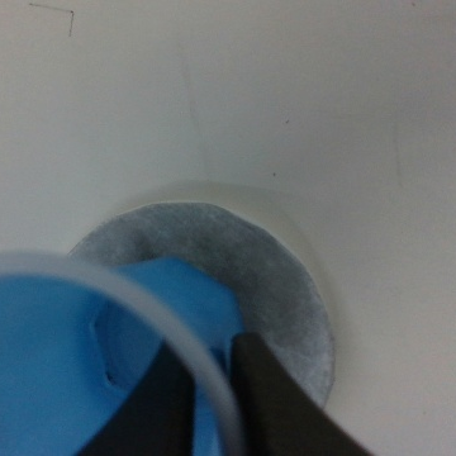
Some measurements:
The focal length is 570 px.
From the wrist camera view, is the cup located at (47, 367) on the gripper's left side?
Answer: yes
